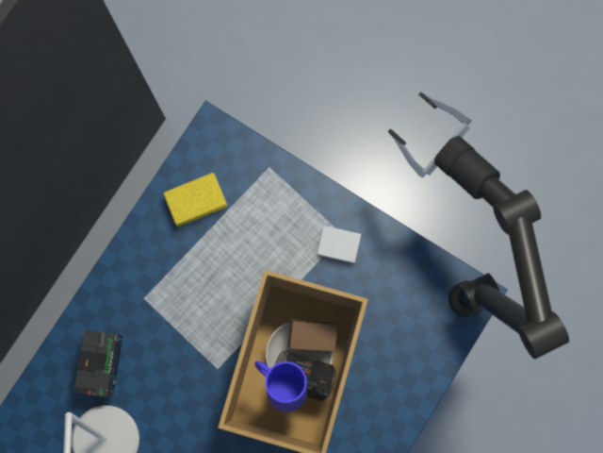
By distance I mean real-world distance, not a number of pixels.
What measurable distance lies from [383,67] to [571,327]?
873 millimetres

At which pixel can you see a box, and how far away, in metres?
(338, 244), 2.045 metres

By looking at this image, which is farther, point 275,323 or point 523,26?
point 523,26

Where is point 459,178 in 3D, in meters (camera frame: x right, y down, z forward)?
(0.270, -0.081, 1.690)

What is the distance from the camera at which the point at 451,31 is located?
9.111 feet

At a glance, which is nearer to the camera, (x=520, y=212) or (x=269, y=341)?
(x=520, y=212)

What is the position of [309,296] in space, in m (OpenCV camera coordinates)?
(0.017, 0.145, 2.050)

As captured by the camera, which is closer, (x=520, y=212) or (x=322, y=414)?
(x=520, y=212)

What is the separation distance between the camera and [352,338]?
1.824m

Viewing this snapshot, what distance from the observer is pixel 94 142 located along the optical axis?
7.553 feet

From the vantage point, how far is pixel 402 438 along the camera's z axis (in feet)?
6.598

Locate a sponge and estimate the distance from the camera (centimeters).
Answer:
(195, 200), 204.3 centimeters

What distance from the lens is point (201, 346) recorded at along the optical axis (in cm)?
203.8

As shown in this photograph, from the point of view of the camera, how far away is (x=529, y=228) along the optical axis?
1.622 metres

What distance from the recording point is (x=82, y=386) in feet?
6.416

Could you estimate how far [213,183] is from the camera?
2.049m

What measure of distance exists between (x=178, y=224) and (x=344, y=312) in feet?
1.272

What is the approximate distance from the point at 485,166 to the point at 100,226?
4.395ft

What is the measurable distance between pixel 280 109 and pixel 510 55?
0.660m
